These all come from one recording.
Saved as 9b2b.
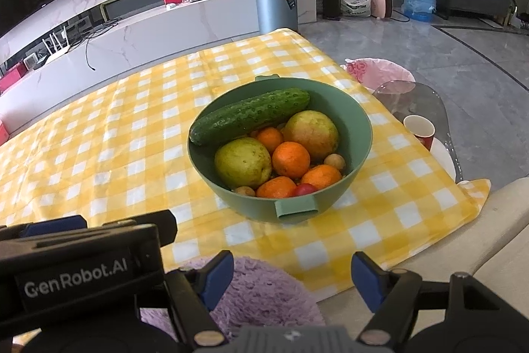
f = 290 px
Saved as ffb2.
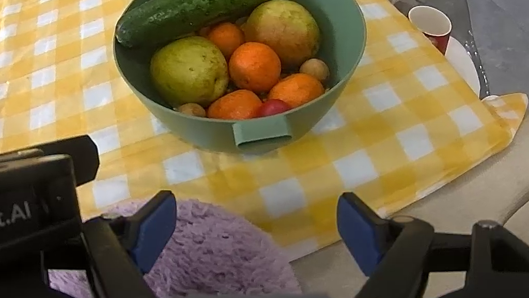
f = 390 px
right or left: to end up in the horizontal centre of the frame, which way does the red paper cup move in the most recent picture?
left

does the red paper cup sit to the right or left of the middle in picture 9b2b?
right

